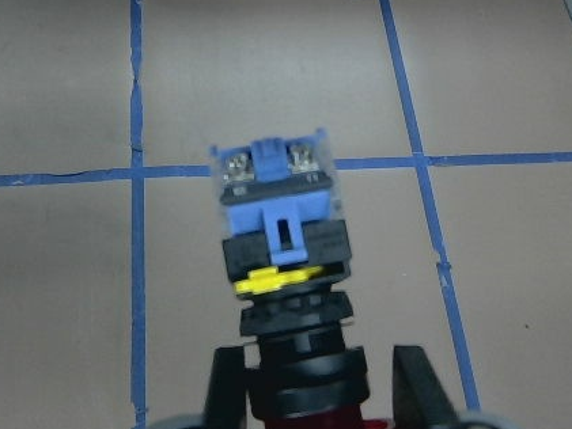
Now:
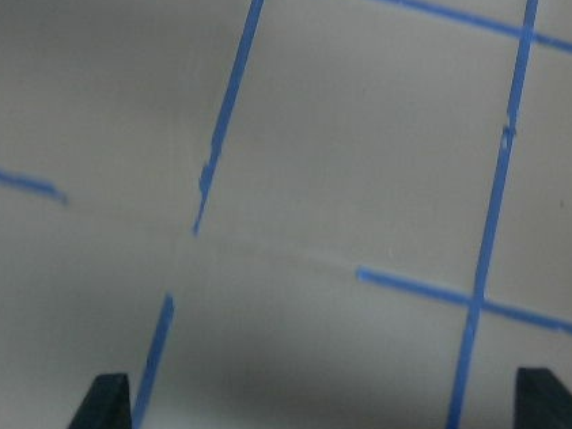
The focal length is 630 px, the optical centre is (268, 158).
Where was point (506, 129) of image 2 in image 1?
[439, 266]
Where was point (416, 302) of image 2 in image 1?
out of view
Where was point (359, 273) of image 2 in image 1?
out of view
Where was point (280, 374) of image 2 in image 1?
out of view
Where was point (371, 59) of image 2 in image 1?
hidden
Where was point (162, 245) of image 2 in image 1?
out of view
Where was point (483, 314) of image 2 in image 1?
out of view
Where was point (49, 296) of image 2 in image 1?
out of view
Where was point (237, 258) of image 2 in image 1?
out of view
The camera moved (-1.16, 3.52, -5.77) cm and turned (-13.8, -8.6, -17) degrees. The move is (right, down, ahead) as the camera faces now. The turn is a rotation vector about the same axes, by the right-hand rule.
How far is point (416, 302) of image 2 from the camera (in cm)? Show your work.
In image 1: out of view, so can't triangulate
Depth by eye ≈ 49.5 cm
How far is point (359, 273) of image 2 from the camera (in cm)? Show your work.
In image 1: out of view, so can't triangulate
Depth by eye ≈ 49.6 cm
